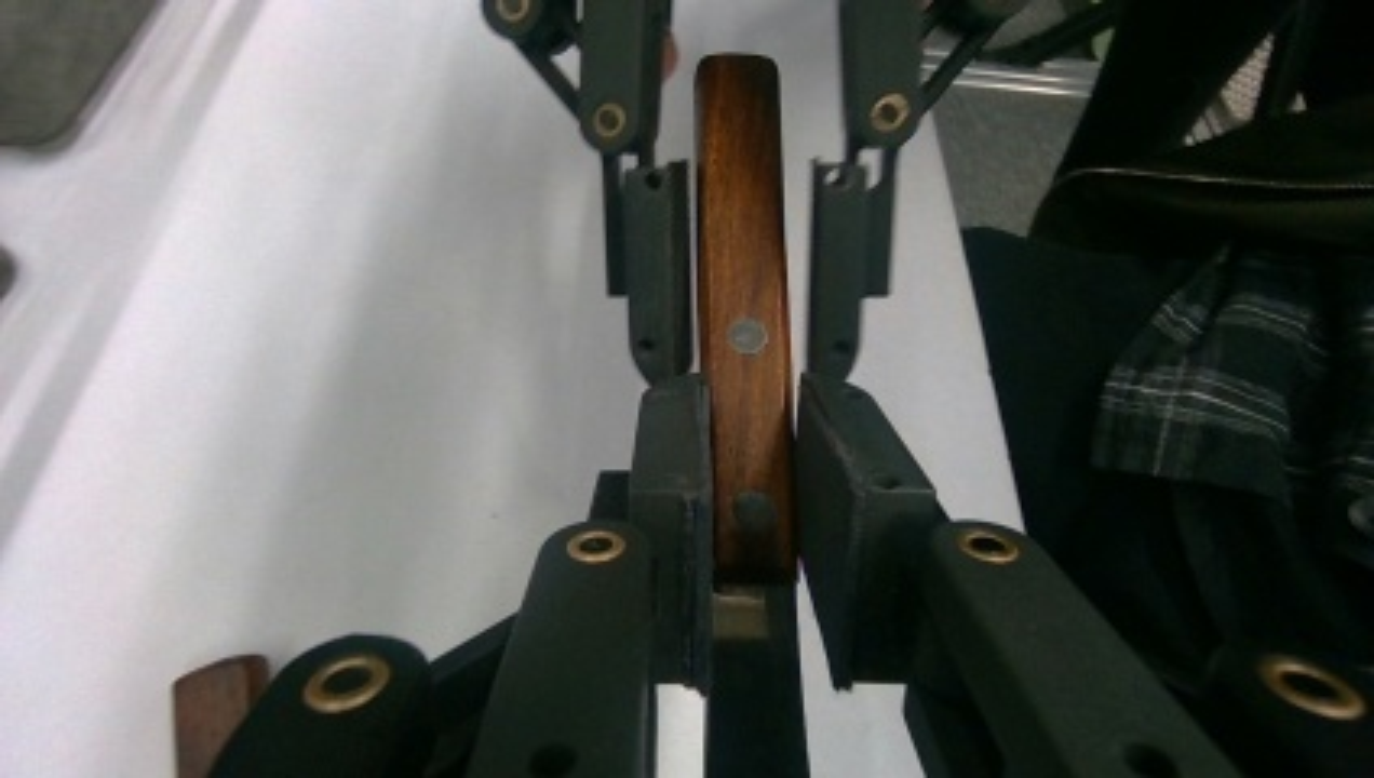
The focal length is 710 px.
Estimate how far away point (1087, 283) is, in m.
0.320
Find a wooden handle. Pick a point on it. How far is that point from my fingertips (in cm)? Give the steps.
Where the fingertips would meet: at (746, 435), depth ≈ 11.4 cm
Wooden handle: at (740, 251), depth ≈ 10.2 cm
Ahead = object depth - fingertip depth = 10.2 - 11.4 = -1.2 cm
Right of the fingertips ≈ -0.2 cm
Down from the fingertips ≈ -2.7 cm
Straight-line distance = √(ahead² + right² + down²) = √((-1.2)² + (-0.2)² + (-2.7)²) = 3.0 cm
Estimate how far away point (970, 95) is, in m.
1.124
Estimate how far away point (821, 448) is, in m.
0.083
